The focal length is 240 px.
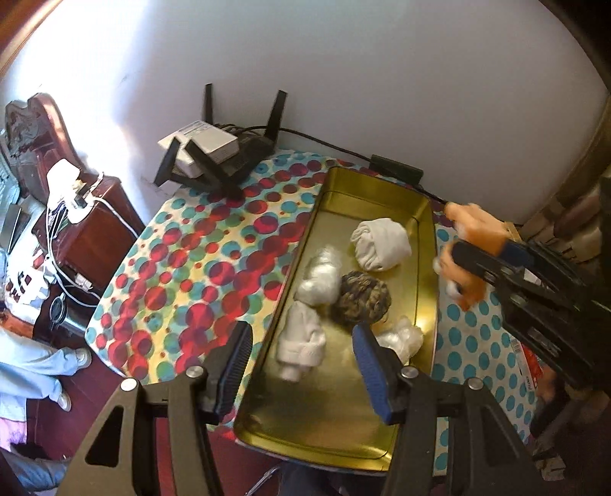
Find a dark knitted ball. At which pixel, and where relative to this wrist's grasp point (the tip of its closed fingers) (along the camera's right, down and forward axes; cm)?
(361, 300), offset (5.5, -0.1, 7.9)

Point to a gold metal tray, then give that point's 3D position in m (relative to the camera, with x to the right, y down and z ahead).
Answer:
(332, 431), at (0.030, 0.165, 0.186)

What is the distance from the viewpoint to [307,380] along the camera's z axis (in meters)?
0.21

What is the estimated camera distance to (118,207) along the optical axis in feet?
2.25

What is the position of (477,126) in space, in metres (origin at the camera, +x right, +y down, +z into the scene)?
(0.285, -0.222, 0.248)

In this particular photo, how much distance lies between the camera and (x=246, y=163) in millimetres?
334

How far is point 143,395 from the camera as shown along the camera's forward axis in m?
0.06

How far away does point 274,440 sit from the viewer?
176mm

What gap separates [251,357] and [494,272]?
0.23 meters

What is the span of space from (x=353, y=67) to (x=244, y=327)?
0.37 meters

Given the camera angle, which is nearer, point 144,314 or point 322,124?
point 144,314

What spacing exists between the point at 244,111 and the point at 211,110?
69 mm

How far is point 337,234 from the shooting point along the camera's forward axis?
304mm

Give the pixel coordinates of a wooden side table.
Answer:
(88, 237)

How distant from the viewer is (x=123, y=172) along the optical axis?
618 millimetres

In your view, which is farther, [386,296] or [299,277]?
[299,277]

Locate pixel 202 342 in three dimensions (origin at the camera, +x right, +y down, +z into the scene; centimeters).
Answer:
(-10.6, 8.5, 22.6)

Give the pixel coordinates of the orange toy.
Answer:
(482, 230)

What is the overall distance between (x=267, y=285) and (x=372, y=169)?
29.1 centimetres

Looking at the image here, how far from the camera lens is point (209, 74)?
30.6cm

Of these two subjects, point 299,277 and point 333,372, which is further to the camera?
point 299,277

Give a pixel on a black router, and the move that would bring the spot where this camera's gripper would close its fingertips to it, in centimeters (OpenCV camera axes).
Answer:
(228, 160), offset (-11.1, -19.2, 19.1)
